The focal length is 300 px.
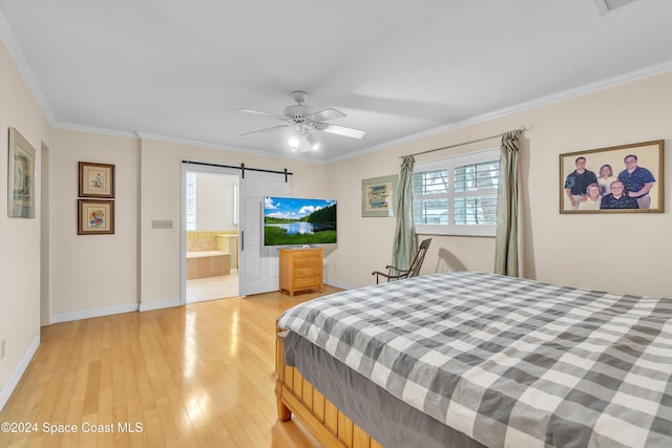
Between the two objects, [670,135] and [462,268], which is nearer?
[670,135]

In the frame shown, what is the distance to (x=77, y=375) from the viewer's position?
2.47m

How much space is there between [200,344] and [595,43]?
4.19 m

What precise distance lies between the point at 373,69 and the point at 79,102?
3.03m

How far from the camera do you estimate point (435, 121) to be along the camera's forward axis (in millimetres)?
3744

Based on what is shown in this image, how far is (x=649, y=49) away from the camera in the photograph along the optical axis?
87.1 inches

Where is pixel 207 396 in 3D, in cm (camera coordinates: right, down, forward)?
(-93, 124, 219)

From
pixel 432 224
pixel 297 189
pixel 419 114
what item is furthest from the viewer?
pixel 297 189

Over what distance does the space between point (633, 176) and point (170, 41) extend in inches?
149

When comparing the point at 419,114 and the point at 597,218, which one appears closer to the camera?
the point at 597,218

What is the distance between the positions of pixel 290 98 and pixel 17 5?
1.86 m

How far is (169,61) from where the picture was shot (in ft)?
7.67

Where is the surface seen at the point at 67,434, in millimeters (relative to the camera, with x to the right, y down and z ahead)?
(-1593, 1253, 1803)

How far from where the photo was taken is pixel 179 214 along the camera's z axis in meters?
4.54

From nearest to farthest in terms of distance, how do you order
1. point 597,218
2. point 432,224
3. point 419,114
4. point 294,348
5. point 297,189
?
point 294,348 → point 597,218 → point 419,114 → point 432,224 → point 297,189

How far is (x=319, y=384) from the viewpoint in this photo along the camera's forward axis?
1.55 meters

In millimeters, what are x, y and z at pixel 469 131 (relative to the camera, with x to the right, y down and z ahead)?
(1627, -1123, 3691)

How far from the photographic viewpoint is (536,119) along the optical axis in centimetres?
312

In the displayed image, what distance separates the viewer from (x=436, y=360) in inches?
44.6

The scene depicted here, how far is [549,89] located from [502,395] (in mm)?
3012

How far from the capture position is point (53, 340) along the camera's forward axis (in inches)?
125

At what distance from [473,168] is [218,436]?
359 centimetres

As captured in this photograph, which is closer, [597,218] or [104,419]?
[104,419]
